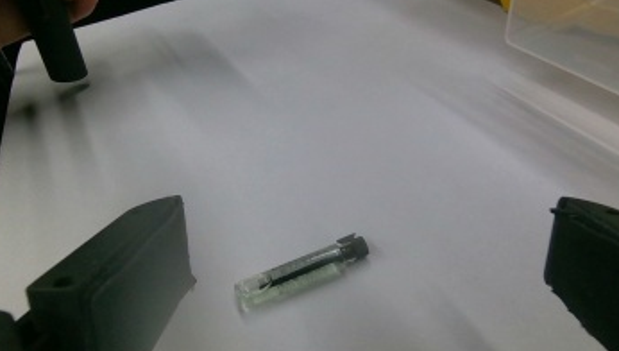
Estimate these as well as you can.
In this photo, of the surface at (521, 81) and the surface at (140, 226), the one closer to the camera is the surface at (140, 226).
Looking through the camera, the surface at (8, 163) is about 240 millimeters away.
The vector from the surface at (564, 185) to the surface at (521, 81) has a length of 81 millimeters.
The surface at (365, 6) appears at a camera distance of 325 millimeters.
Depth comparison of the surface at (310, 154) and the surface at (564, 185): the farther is the surface at (310, 154).
